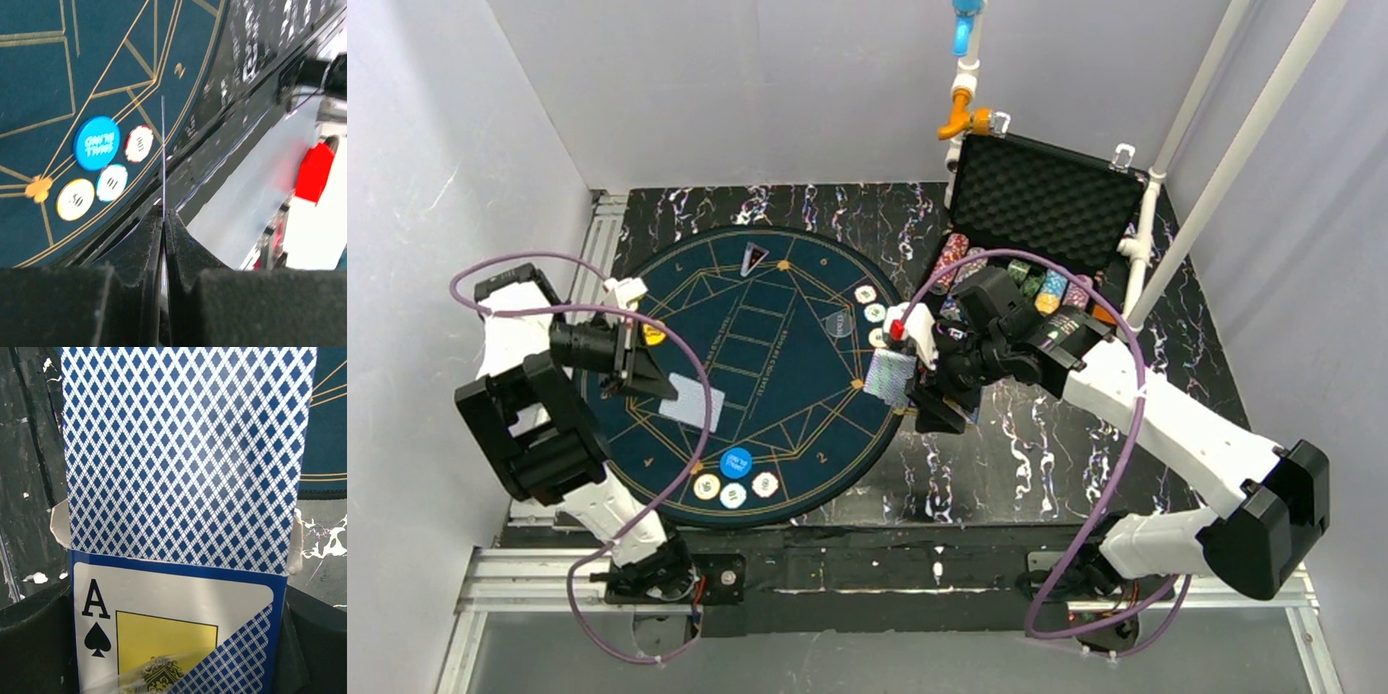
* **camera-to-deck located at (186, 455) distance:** 78 millimetres
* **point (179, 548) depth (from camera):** 83 millimetres
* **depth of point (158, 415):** 77 millimetres
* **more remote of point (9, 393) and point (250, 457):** point (9, 393)
